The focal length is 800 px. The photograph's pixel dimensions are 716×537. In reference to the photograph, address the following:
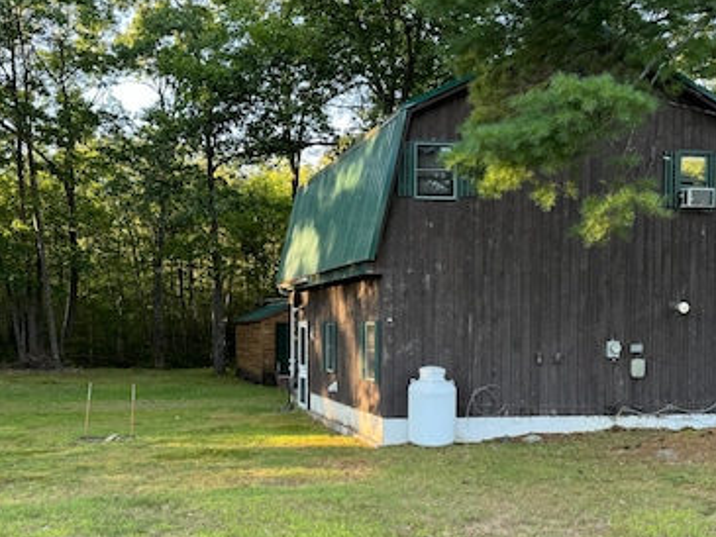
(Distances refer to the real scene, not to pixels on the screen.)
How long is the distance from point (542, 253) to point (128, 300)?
76.9 feet

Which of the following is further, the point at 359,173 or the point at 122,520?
the point at 359,173

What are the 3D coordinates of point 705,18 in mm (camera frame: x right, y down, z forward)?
(3372, -2413, 8161)

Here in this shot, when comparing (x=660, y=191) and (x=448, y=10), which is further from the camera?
(x=660, y=191)

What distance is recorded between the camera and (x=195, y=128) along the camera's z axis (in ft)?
79.4

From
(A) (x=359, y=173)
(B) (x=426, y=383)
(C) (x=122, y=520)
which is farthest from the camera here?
(A) (x=359, y=173)

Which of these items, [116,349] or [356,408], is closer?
[356,408]

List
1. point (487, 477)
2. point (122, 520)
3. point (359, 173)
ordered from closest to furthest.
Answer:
point (122, 520)
point (487, 477)
point (359, 173)

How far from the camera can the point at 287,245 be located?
1671cm

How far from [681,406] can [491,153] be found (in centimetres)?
547

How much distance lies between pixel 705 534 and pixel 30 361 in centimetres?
2390

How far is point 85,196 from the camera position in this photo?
93.1 feet

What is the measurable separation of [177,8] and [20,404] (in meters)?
14.3

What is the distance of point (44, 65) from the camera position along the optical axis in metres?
26.1

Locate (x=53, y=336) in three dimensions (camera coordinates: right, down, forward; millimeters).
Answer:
(-9816, 2189, 25328)

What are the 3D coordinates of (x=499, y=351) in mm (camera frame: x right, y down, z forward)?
(1845, 1103, 10491)

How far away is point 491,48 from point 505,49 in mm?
167

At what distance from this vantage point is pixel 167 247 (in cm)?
2614

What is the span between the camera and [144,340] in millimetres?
30761

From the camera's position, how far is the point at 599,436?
33.2 ft

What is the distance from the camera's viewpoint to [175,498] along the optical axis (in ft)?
21.1

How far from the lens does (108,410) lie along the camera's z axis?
14136mm

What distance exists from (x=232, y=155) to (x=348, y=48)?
5377mm
